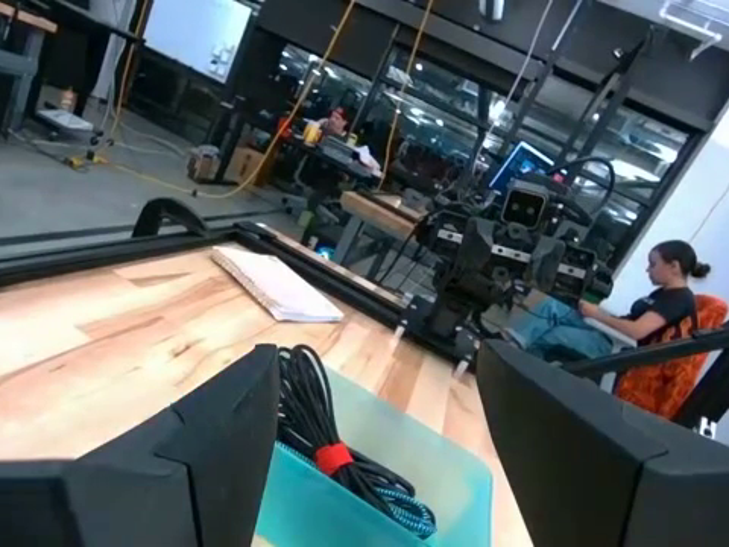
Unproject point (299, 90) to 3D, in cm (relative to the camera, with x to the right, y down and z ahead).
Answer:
(-59.6, -166.2, 445.1)

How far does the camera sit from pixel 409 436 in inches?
15.33

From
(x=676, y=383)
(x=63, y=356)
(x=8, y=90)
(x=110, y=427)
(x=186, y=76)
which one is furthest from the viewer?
(x=186, y=76)

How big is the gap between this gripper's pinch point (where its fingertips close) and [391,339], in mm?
618

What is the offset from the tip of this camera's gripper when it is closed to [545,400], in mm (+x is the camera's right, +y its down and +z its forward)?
(26, 0, -30)

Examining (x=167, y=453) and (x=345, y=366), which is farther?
(x=345, y=366)

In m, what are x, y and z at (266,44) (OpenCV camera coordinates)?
(-0.941, -2.174, 4.631)

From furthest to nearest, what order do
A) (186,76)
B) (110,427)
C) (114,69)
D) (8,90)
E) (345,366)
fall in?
(186,76) → (114,69) → (8,90) → (345,366) → (110,427)

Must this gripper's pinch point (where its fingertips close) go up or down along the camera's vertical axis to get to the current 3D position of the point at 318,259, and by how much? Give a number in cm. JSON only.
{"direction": "up", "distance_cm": 4.7}

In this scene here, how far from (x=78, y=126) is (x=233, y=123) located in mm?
1306

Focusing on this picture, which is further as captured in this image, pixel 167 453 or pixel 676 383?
pixel 676 383

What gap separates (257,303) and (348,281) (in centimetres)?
24.0

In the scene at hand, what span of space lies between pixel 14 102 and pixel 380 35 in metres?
3.031

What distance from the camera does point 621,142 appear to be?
4.554 m

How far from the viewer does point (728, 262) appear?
12.843 feet

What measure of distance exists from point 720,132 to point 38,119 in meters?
5.331

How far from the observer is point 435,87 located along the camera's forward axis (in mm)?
4519

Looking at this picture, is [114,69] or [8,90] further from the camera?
[114,69]

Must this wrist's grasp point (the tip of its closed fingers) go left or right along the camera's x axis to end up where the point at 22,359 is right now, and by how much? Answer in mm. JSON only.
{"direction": "left", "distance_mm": 246}

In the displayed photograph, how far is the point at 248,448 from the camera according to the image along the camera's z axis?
3.07 inches

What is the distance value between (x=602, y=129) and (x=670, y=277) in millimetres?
2479

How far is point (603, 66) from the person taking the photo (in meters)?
4.523

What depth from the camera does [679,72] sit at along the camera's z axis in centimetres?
437.4

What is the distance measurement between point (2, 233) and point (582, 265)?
2.375 meters

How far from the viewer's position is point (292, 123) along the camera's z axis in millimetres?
4091

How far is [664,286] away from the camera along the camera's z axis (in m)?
2.501

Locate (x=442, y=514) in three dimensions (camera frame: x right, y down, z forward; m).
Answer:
(0.060, 0.187, 0.382)
